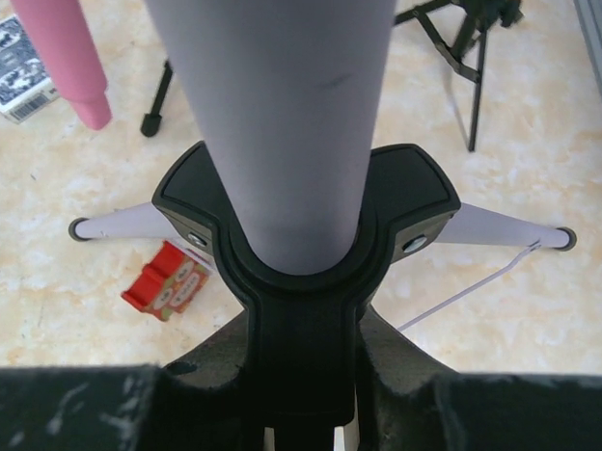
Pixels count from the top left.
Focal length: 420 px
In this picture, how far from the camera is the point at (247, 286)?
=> around 9.7cm
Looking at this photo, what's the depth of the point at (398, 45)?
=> around 40.1cm
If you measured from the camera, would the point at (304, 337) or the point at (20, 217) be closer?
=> the point at (304, 337)
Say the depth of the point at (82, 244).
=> around 35.9cm
